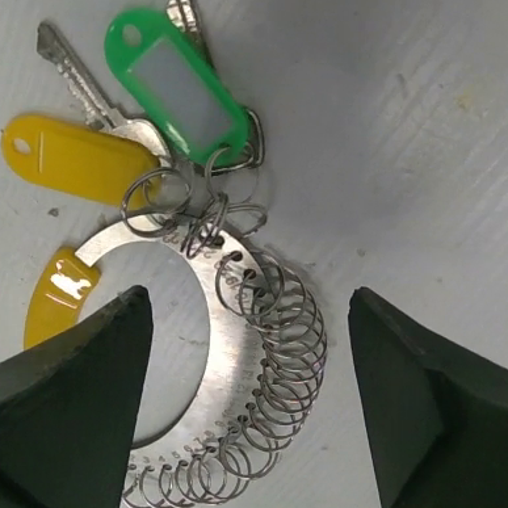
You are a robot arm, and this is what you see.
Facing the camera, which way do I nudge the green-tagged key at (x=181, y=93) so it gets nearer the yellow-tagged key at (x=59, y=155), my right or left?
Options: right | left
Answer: right
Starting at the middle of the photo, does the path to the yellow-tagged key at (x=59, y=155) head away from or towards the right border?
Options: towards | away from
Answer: away from
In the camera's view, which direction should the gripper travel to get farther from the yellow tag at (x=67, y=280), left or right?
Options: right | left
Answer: right
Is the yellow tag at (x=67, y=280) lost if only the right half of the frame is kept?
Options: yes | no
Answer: yes
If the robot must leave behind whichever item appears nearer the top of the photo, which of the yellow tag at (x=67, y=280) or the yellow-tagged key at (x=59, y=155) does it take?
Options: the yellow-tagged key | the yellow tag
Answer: the yellow tag
